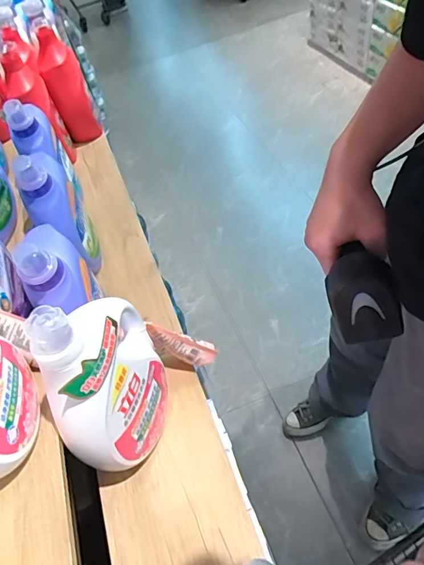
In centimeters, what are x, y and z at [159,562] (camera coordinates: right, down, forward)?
(-7.2, 38.4, 58.6)

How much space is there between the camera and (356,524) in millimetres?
1246

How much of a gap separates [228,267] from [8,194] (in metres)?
1.253

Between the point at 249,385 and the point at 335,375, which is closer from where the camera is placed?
the point at 335,375

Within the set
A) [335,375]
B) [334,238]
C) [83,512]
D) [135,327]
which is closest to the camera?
[334,238]

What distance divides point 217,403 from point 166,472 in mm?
914

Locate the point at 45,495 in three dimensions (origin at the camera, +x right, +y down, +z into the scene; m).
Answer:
(-0.212, 0.271, 0.545)

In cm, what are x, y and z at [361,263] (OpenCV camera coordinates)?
(15.6, -2.0, 44.7)

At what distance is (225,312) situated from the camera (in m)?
1.858

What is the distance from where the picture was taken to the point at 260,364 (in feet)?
5.412

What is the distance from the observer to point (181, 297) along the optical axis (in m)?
1.961

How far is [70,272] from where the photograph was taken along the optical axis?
2.185 feet

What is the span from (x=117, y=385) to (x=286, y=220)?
181.4cm

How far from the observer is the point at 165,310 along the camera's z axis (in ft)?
3.017

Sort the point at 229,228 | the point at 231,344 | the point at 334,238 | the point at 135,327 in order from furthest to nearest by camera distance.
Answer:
the point at 229,228 → the point at 231,344 → the point at 135,327 → the point at 334,238

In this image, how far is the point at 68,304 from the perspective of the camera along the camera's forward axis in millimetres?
663

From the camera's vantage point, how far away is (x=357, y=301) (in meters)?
0.445

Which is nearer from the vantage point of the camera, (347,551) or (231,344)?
(347,551)

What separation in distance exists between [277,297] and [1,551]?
1.474m

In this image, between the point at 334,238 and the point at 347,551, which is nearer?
the point at 334,238

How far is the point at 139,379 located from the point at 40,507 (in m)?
0.196

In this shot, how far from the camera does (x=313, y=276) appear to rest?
1.875 metres

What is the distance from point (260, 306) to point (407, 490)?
0.878 meters
